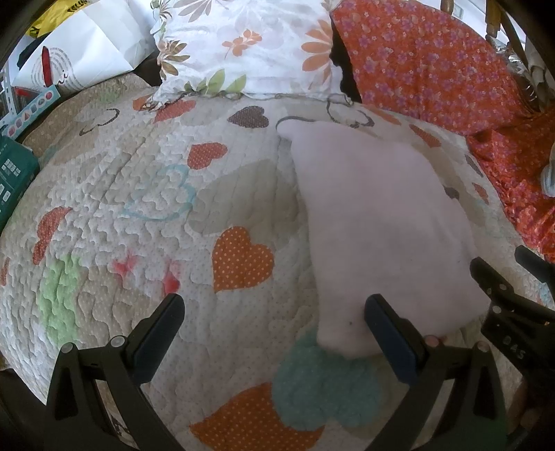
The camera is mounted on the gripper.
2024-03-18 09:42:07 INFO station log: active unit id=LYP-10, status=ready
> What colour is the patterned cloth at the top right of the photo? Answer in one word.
Red
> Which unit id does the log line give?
The log line gives the unit id LYP-10.
> What's the camera depth reading for the pale garment @ x=375, y=222 (centimetres)? A rough figure will do.
15 cm, roughly.
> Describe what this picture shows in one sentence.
A pale piece of folded fabric lies on a quilt decorated with hearts, with a leaf-patterned pillow and a red cloth behind it and black gripper fingers in the foreground.
